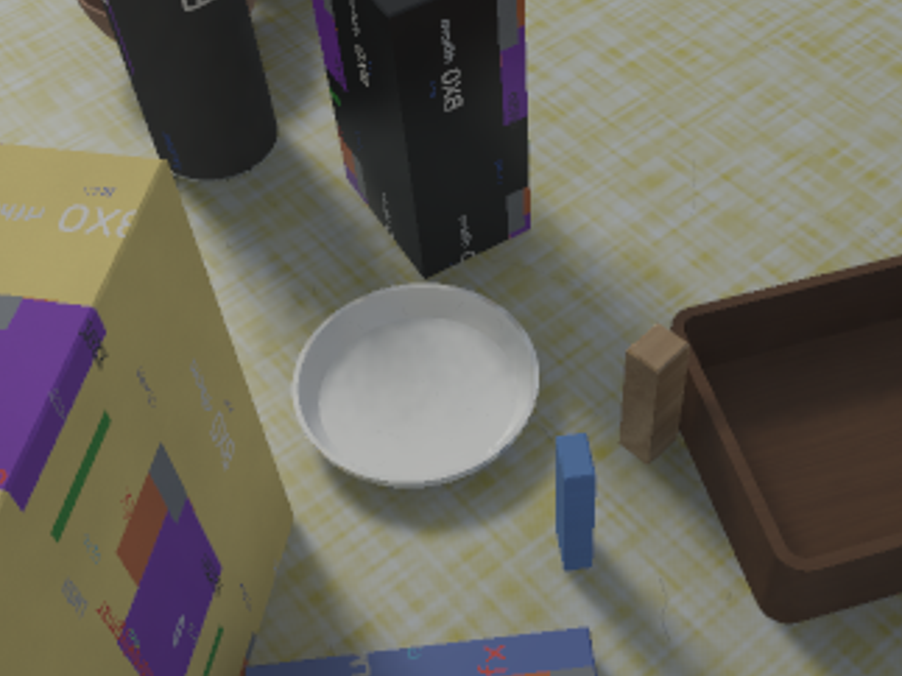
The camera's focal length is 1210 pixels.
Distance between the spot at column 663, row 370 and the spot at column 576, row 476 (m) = 0.051
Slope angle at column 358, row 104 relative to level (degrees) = 90
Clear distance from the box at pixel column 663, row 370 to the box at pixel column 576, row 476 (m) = 0.033
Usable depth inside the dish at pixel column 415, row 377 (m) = 0.011
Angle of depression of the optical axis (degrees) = 51
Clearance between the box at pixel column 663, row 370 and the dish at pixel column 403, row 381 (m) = 0.031
